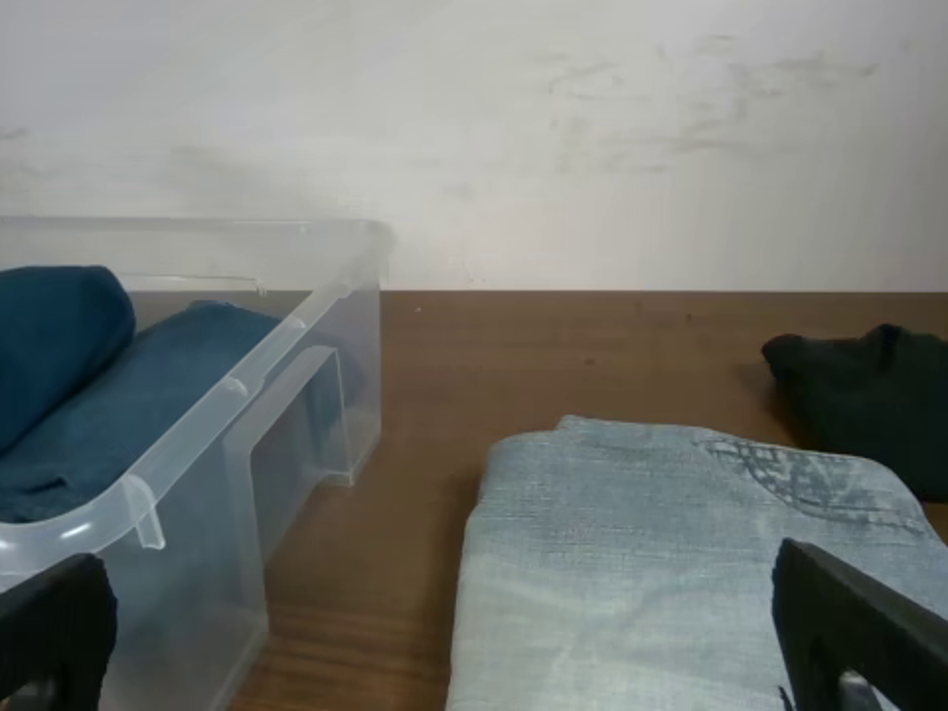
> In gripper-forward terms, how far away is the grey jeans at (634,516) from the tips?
Along the tool axis, the grey jeans at (634,516) sit beyond the tool tip by 14.9 cm.
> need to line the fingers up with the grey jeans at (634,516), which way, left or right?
Relative to the gripper, the grey jeans at (634,516) are on the right.
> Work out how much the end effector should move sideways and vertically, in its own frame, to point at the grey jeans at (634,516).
To center the grey jeans at (634,516) on the tool axis, the gripper moves 9.2 cm to the right and 10.6 cm down.
